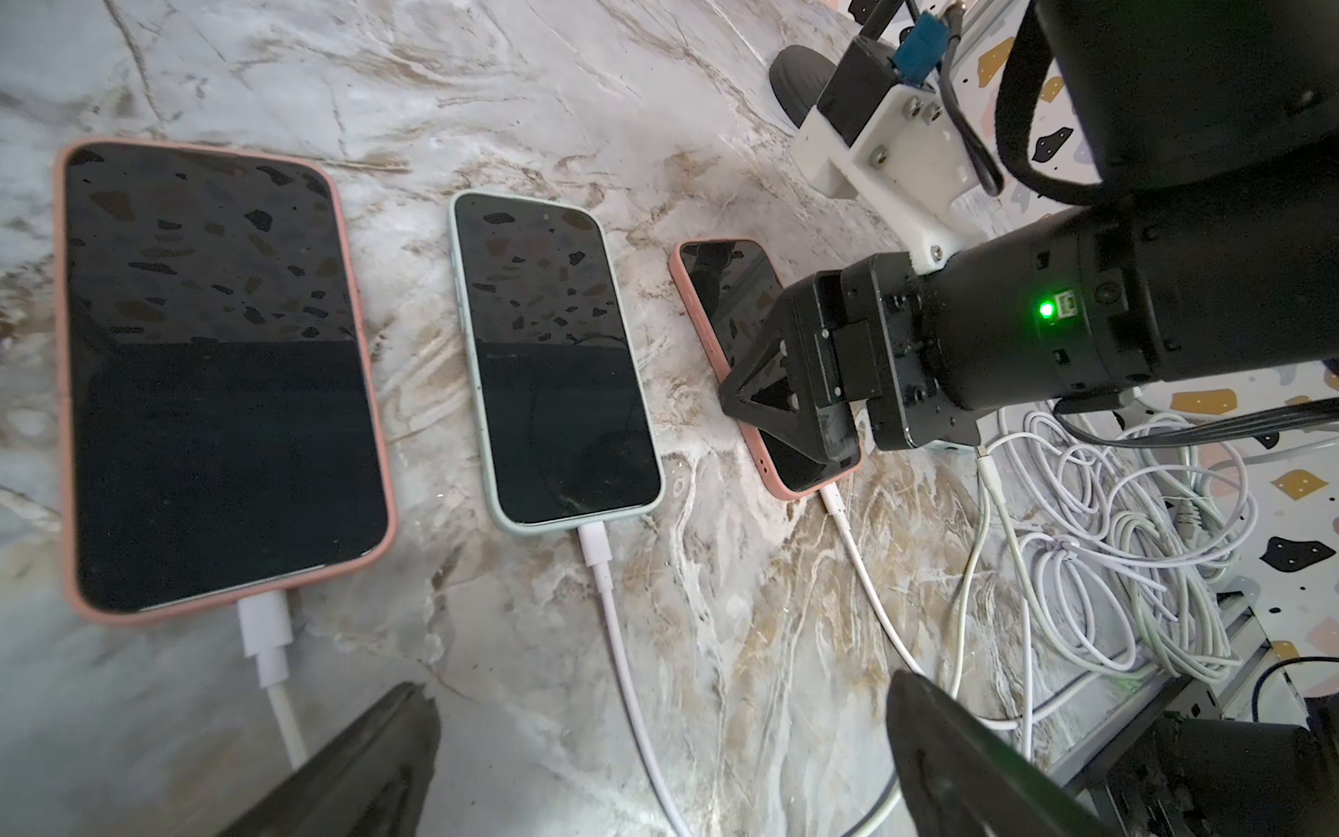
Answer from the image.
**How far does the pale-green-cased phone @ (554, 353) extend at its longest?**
14.6 centimeters, roughly.

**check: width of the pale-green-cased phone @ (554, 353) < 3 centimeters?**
no

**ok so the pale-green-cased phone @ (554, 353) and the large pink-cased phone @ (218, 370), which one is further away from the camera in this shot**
The pale-green-cased phone sits farther back.

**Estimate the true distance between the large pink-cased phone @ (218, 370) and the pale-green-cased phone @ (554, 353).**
Around 10.7 centimeters, point to point.

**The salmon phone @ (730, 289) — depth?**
The camera is 26.7 centimeters from the salmon phone @ (730, 289).

